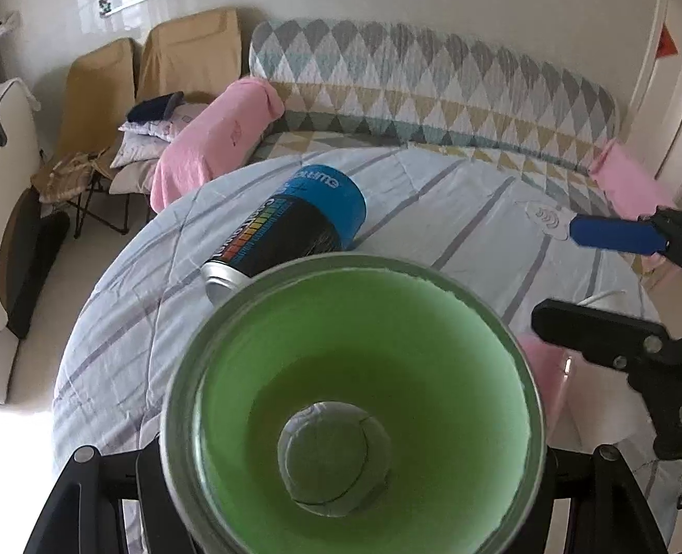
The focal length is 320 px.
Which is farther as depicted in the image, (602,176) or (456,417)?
(602,176)

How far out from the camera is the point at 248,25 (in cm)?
95.7

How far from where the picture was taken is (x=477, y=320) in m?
0.063

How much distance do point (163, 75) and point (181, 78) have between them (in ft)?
0.330

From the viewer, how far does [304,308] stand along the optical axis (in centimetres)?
6.5

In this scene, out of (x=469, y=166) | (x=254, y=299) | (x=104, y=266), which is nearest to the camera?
(x=254, y=299)

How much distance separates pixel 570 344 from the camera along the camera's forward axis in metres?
0.090

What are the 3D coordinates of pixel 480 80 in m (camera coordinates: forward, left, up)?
(0.922, -0.498, 0.719)

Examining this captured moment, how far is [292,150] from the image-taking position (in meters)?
0.983

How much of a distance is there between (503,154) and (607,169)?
543mm

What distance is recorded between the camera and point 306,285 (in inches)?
2.51

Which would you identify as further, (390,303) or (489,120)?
(489,120)

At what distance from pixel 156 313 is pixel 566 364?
257mm

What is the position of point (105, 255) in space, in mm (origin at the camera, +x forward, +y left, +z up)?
(1197, 1096, 116)

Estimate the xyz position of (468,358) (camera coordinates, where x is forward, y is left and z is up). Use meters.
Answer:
(0.064, -0.027, -0.017)

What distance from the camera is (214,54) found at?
985 mm

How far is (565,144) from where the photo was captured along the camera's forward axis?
3.243 feet

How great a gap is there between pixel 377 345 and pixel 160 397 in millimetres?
161

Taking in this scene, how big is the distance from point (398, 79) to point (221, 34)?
727 millimetres

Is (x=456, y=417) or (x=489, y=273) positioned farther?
(x=489, y=273)

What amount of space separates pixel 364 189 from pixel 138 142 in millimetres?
1097

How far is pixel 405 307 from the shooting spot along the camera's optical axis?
65 millimetres

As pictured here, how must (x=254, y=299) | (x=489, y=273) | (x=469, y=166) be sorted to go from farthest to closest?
(x=469, y=166) > (x=489, y=273) > (x=254, y=299)
